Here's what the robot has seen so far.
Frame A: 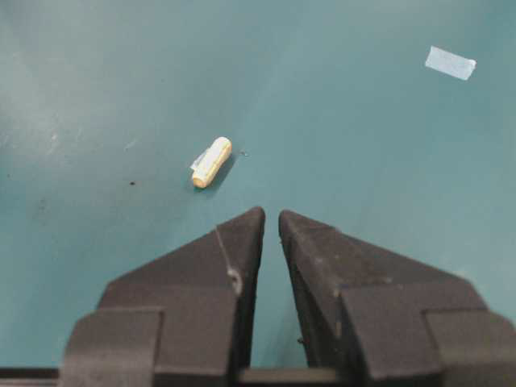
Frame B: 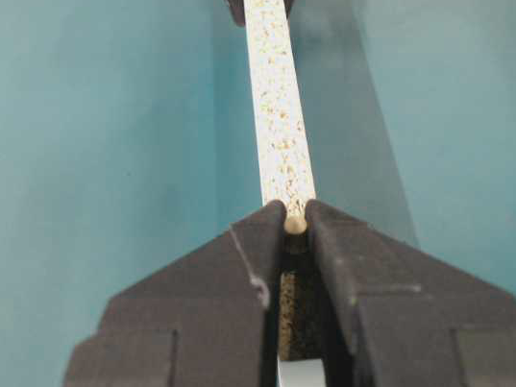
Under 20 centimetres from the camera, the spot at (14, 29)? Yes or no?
no
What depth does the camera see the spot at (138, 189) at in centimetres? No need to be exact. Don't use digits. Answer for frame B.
twenty-two centimetres
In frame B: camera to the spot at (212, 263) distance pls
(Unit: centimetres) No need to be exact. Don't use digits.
ten centimetres
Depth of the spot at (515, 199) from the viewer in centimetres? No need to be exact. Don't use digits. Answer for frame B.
twenty centimetres
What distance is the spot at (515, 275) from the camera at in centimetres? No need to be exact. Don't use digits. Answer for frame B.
eighteen centimetres
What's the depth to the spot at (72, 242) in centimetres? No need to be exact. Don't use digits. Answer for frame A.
nineteen centimetres
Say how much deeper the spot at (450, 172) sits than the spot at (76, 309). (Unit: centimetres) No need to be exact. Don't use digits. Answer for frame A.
four centimetres
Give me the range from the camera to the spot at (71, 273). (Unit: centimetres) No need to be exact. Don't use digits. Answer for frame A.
eighteen centimetres
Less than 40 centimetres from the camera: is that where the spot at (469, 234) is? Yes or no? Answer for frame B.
yes
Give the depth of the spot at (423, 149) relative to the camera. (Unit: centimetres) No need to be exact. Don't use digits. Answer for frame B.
twenty-one centimetres
